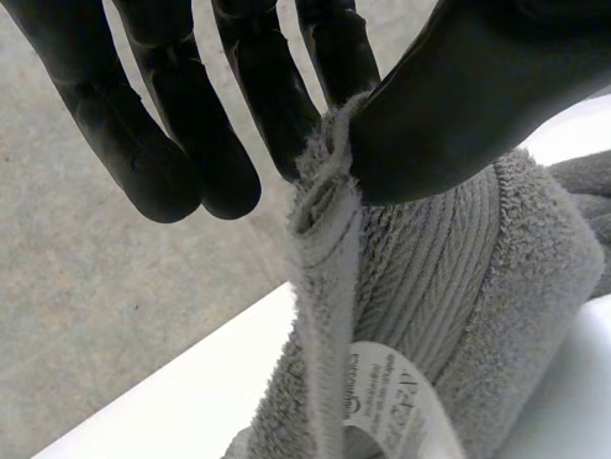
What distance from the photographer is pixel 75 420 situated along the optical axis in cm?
69.5

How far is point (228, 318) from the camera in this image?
781mm

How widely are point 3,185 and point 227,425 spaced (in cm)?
45.7

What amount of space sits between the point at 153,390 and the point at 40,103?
435mm

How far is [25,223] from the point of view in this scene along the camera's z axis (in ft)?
2.203

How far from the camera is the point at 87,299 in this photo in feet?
2.305

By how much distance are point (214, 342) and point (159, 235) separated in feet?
0.600

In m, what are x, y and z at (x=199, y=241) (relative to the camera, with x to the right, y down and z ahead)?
(-0.167, 0.018, 0.765)

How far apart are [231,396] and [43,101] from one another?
1.594 ft

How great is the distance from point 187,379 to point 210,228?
9.29 inches

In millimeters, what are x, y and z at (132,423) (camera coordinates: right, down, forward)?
(-217, 244, 606)

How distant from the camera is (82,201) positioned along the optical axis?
69.9 cm

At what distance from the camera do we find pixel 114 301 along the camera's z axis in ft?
2.350

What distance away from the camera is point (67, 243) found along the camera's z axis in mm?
692

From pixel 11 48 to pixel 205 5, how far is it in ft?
0.943

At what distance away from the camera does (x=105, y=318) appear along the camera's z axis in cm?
71.2

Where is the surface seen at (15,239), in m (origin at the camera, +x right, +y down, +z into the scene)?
(-0.402, 0.014, 0.667)

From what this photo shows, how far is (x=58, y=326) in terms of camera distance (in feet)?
2.260
